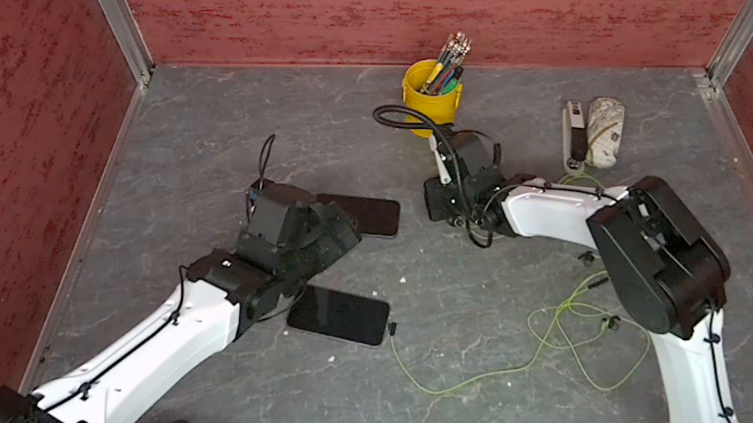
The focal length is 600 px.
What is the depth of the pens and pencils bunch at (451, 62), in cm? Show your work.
Edges: (438, 92), (464, 32)
Real size ≈ 11.5 cm
Size in pixels = √((464 − 438)² + (92 − 32)²) = 65 px
Depth = focal length × real size / size in pixels = 600 × 11.5 / 65 = 106.2 cm
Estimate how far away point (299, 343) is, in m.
0.886
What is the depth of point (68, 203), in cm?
101.7
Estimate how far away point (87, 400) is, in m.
0.449
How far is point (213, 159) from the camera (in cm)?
109.5
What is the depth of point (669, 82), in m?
1.225
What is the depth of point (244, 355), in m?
0.873
